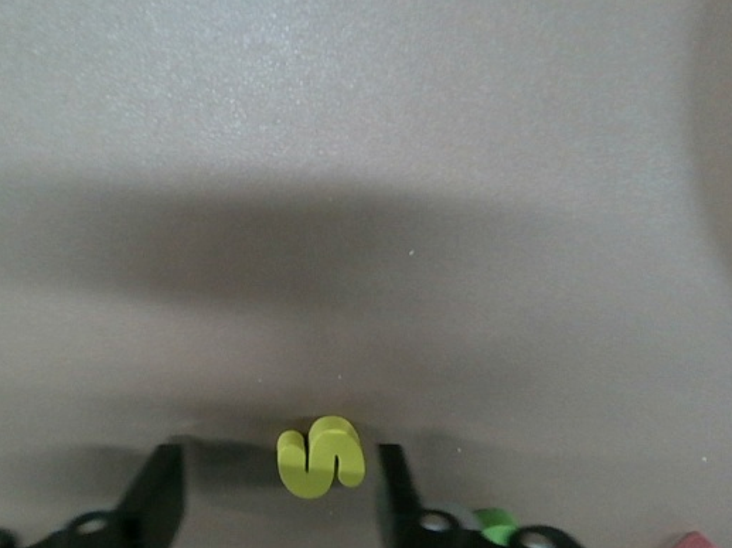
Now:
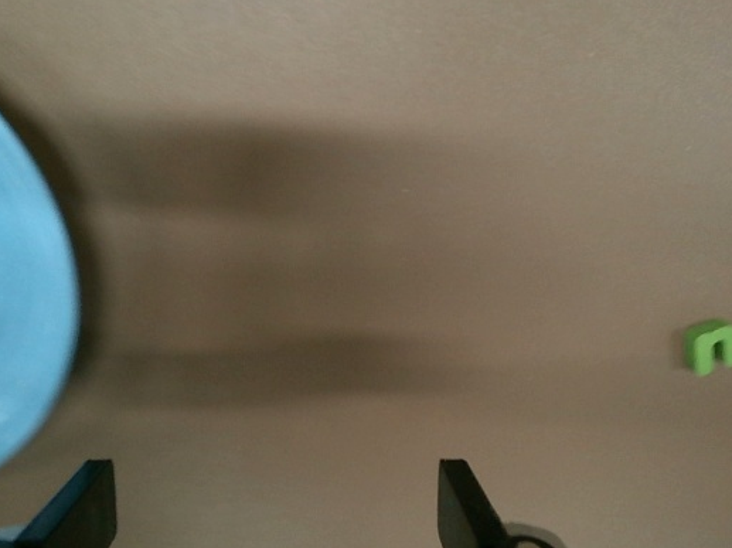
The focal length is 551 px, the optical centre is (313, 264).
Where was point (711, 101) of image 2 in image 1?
[436, 185]
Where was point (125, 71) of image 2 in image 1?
out of view
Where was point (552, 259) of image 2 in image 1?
[210, 408]
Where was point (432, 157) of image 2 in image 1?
out of view
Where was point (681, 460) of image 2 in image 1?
out of view
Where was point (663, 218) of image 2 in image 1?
[384, 356]
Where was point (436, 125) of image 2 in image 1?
out of view
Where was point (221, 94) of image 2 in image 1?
out of view
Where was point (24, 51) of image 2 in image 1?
out of view
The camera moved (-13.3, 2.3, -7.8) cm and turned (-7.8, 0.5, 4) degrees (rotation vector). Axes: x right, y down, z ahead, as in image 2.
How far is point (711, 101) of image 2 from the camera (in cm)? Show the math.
In image 1: (436, 185)
Lens distortion: small
Without the rotation = (436, 185) rotated by (7.8, -0.5, -4) degrees = (426, 98)
Disparity in x = 426 - 711 = -285 px
Pixels from centre = 426 - 313 = 113 px
Depth = (focal length × move right - pixels from centre × move ahead) / disparity = (551 × (-13.3) - 113 × (-7.8)) / (-285) = (-7328.3 - (-881.4)) / (-285) = -6446.9 / (-285) = 22.6 cm
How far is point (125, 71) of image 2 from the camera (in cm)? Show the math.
In image 1: out of view, so can't triangulate
Estimated depth ≈ 19.2 cm
